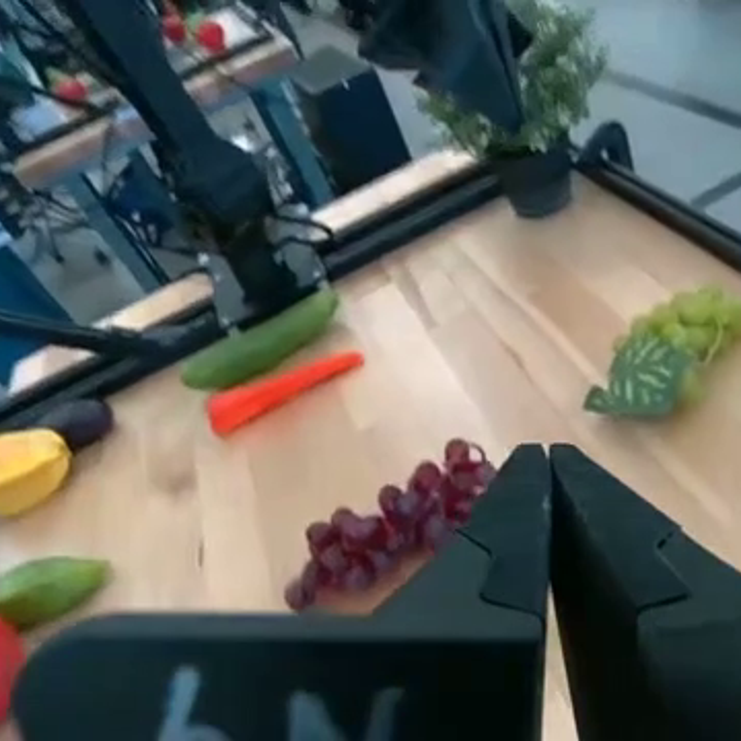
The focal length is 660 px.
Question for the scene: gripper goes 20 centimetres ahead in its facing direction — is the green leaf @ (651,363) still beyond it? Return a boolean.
True
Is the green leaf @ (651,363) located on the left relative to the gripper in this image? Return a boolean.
False
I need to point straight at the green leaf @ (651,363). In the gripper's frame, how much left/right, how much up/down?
Right 10.9 centimetres and down 9.5 centimetres
